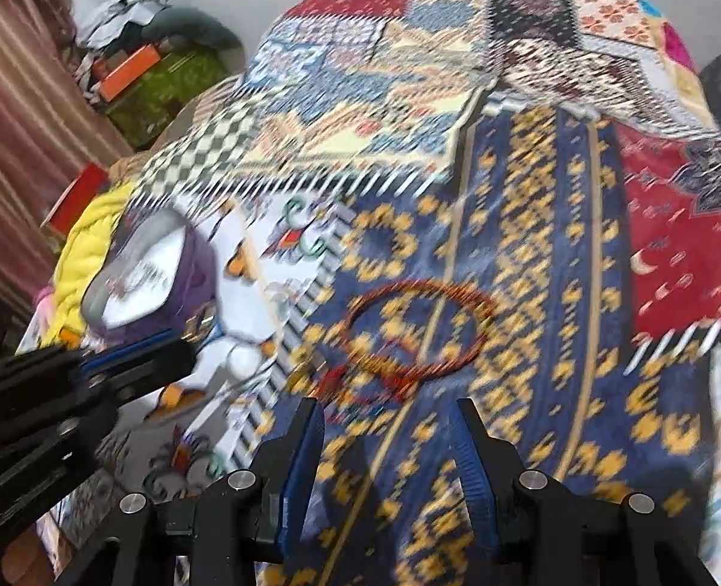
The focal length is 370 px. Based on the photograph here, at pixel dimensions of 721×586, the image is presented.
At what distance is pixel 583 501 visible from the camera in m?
0.062

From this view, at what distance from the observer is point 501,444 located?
8.6cm

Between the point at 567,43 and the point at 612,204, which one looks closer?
the point at 612,204

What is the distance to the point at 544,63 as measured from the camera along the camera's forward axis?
38.4 cm

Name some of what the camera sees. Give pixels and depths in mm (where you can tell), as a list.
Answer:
- tin (152,275): 211 mm
- red bangle (418,327)

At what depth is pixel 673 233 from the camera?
0.124 meters

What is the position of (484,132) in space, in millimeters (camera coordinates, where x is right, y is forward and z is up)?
(67, 185, 90)

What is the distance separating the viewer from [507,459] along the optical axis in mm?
80

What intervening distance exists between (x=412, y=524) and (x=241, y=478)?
75 millimetres

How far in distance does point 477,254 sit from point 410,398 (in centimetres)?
7.7

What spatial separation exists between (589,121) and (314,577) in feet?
0.838

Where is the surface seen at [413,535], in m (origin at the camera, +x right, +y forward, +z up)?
(0.018, 0.113, -0.088)

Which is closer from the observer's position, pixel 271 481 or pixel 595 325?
pixel 271 481

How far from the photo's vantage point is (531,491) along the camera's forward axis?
65 millimetres

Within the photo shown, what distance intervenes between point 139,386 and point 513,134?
217 mm

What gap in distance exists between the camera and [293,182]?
0.228m

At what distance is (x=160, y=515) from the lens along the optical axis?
62 mm

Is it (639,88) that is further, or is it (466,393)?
(639,88)
